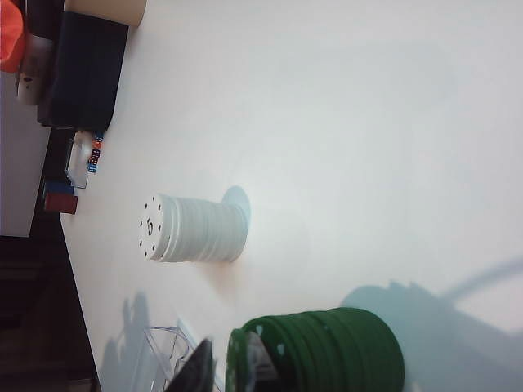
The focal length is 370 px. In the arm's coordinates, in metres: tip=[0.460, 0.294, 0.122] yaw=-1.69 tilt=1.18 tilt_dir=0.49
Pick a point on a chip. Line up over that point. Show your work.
Chip: at (238, 359)
Where the gripper would land: (331, 337)
Gap right in the image ≈ -0.028 m
Gap up in the image ≈ -0.008 m
Image right, in the arm's axes = (cos(yaw), sin(yaw)) = (cos(-1.69), sin(-1.69)) = (-0.119, -0.993)
Image up, in the arm's axes = (-sin(yaw), cos(yaw)) = (0.993, -0.119)
Move = gap right · image right + gap up · image up = -0.028 · (-0.119, -0.993) + (-0.008) · (0.993, -0.119) = (-0.005, 0.029) m
New position = tip + move = (0.460, 0.294) + (-0.005, 0.029) = (0.455, 0.323) m
Distance to move = √((-0.005)² + 0.029²) = 0.029 m
Lined up before the move (within 0.02 m)? 0.029 ≥ 0.02, so no
